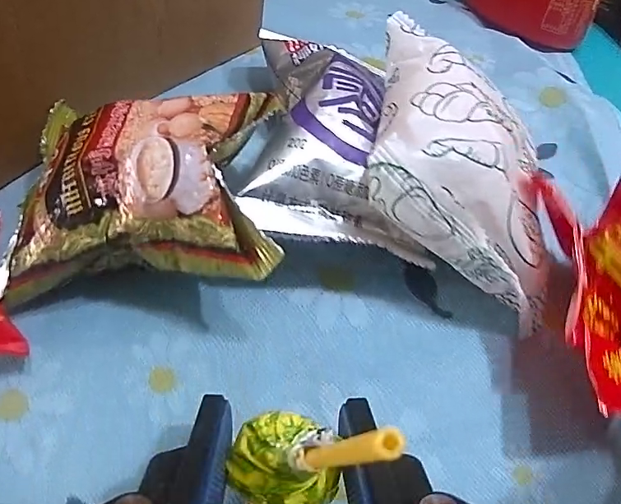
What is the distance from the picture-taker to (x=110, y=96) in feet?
0.64

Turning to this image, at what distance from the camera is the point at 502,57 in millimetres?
286

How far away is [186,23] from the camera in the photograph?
199mm

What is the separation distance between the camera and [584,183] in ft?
0.71

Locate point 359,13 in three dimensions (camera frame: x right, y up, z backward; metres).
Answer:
(0.032, 0.149, -0.289)

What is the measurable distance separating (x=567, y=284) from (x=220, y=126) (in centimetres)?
14.2

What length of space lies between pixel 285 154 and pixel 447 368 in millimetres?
84

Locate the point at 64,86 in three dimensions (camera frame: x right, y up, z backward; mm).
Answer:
(-93, 65, -171)

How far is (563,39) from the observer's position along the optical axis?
29.9 cm

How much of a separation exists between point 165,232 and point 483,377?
0.355 feet

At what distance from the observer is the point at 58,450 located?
0.402ft

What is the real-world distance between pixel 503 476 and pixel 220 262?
0.346ft

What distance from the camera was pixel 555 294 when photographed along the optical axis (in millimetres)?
178

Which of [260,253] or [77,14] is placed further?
[77,14]

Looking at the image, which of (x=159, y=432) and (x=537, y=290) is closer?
(x=159, y=432)

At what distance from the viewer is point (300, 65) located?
0.616 feet

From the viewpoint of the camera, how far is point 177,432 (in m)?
0.13

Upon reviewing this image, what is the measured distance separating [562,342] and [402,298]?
2.49 inches

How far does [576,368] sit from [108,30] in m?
0.21

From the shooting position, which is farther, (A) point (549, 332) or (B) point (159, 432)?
(A) point (549, 332)

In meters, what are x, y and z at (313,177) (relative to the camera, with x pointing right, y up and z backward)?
(0.001, 0.023, -0.152)
